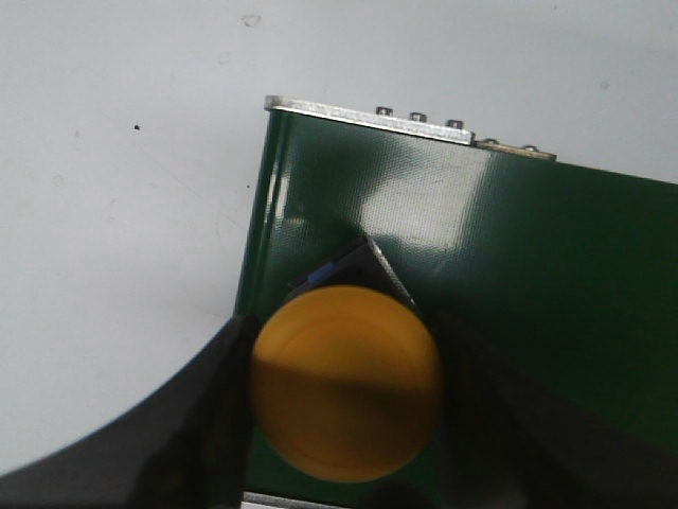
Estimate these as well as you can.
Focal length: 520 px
Quick one: depth of the spot at pixel (28, 41)?
approximately 26.2 cm

Quick one: depth of the spot at pixel (595, 442)?
approximately 6.9 cm

What's the length of the vector from the spot at pixel (551, 60) to the spot at pixel (358, 214)?
approximately 14.2 cm

Estimate how far from the lens the spot at pixel (551, 60) is.
approximately 26.4 cm

How far is the spot at pixel (47, 299) from me, looking through this camera?
approximately 27.2 cm

how far away is the spot at pixel (47, 81) from the camera in this shot
approximately 26.3 cm

please estimate depth for the spot at pixel (358, 214)
approximately 20.1 cm

